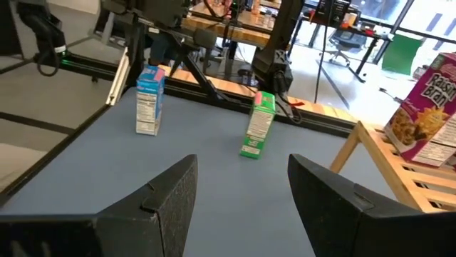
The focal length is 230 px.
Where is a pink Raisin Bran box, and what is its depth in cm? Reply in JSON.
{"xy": [420, 128], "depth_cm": 27.3}
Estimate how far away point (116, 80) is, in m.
0.555
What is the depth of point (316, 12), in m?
3.407
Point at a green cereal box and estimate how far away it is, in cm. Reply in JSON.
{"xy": [261, 113], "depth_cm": 42.6}
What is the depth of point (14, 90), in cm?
194.3
